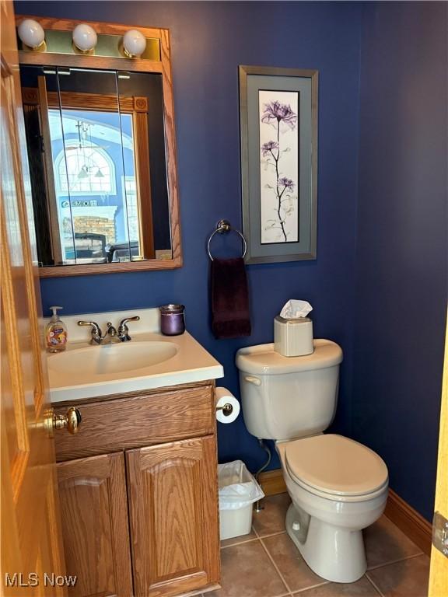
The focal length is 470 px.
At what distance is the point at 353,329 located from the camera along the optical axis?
2271 millimetres

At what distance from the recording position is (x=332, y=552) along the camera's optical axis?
5.73ft

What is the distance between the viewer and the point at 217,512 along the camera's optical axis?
63.0 inches

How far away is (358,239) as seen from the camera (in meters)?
2.18

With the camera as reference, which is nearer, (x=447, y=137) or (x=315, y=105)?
(x=447, y=137)

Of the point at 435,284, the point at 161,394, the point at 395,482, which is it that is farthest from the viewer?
the point at 395,482

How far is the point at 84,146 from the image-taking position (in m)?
1.74

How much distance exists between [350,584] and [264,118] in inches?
72.8

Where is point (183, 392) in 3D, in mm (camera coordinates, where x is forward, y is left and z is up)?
(1475, 128, -294)

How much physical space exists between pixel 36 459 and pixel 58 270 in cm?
108

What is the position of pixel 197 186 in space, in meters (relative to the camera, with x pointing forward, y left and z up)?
(1.93, 0.11, 0.46)

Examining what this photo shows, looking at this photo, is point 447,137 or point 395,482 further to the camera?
point 395,482

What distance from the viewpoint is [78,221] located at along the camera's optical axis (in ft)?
5.81

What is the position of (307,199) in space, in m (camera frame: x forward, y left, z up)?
(2.08, -0.37, 0.44)

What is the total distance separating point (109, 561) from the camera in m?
1.49

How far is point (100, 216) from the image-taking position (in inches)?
70.8

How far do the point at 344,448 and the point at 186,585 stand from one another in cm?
77

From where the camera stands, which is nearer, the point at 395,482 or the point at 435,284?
the point at 435,284

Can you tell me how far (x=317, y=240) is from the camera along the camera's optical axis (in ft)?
7.03

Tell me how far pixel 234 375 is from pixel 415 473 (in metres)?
0.85

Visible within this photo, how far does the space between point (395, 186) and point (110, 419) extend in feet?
4.62

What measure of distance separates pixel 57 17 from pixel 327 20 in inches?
42.8

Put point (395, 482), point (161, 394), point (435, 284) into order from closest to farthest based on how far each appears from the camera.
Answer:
point (161, 394) < point (435, 284) < point (395, 482)
